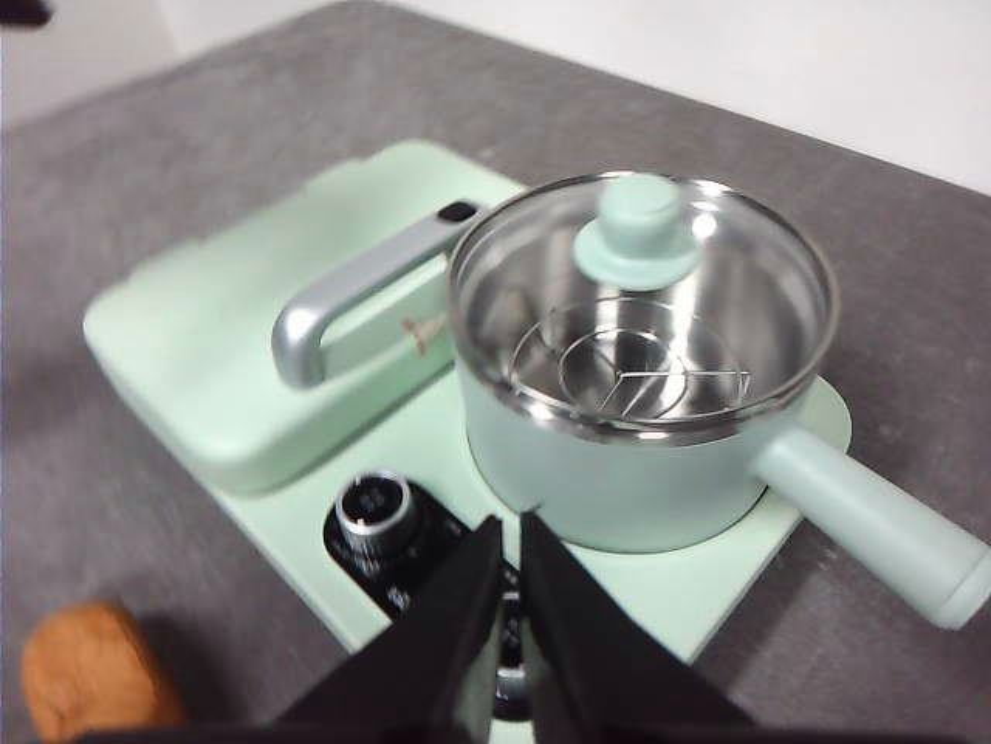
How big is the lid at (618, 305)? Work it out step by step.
Physical span: about 15.3 cm
Opposite edges: (451, 296), (836, 318)
Span in the image = sqrt((836 - 451)^2 + (318 - 296)^2) = 386 px
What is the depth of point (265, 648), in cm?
34.1
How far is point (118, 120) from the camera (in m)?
0.734
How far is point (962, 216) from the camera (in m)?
0.549
